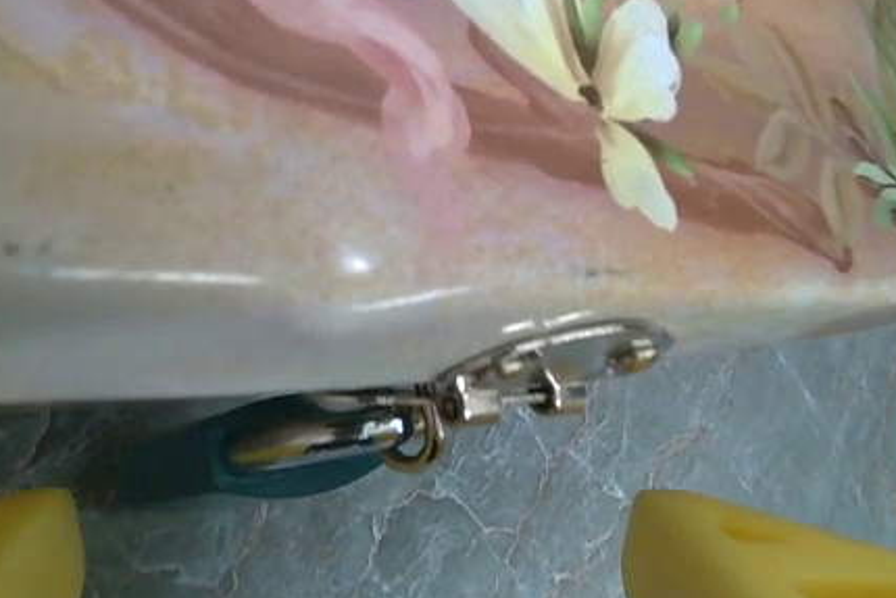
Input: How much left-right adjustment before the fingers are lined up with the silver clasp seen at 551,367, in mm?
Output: 17 millimetres to the right.
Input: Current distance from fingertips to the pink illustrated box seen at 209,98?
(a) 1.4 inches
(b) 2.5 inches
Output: b
